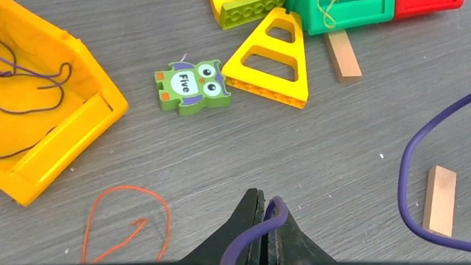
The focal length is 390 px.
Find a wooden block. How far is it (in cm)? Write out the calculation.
Pixel: (442, 178)
Endpoints: (426, 199), (454, 202)
Size in pixels = sqrt((454 - 426)^2 + (202 - 199)^2) = 28 px
Actual size: about 3.0 cm
Distance from the camera = focal length * actual size / size in pixels = 390 * 3.0 / 28 = 41.8 cm
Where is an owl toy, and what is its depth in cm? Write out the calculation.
Pixel: (191, 86)
Endpoints: (158, 93), (224, 80)
Size in pixels = sqrt((224 - 158)^2 + (93 - 80)^2) = 67 px
Actual size: about 6.7 cm
Distance from the camera = focal length * actual size / size in pixels = 390 * 6.7 / 67 = 39.0 cm
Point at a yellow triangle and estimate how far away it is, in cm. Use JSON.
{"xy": [249, 79], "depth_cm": 40.5}
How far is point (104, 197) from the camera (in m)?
0.336
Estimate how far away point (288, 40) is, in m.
0.461
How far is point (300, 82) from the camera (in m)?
0.418
